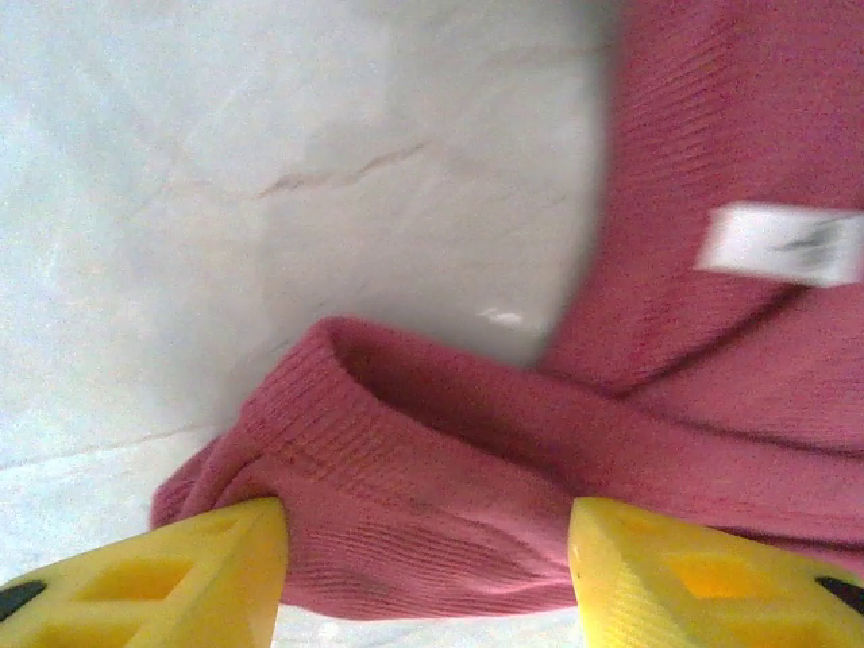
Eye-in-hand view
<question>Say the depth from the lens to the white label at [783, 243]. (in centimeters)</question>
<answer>8.6 cm.</answer>
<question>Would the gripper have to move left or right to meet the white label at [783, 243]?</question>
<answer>Right.</answer>
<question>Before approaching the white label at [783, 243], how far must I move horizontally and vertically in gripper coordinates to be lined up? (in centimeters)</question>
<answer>Right 5.8 cm; up 4.7 cm.</answer>
